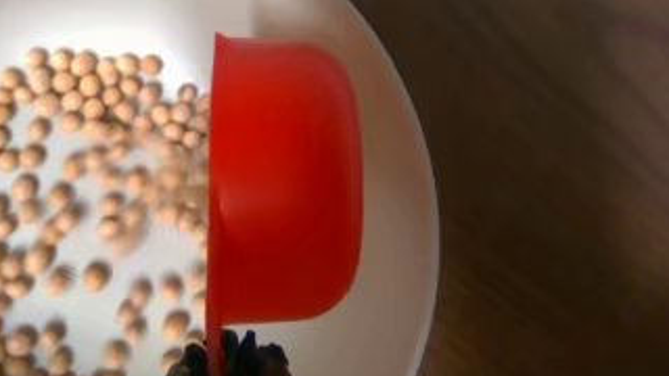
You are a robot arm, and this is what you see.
Please estimate how far point (124, 293) lies from point (632, 320). Report lengths in cm. Roughly is fine. Digits only.
24
Is point (632, 320) nearer the camera than point (124, 293) is?
No
Between point (665, 274) and point (99, 53), how far is it (cm)? Roughly is fine. Digits only.
28
Need depth of point (665, 274) from the camera. Report lengths in cm. Roughly is fine. Digits only.
34
How far away does point (99, 53) sit from the point where this was shot (cm)? Roughly is fine. Digits only.
20
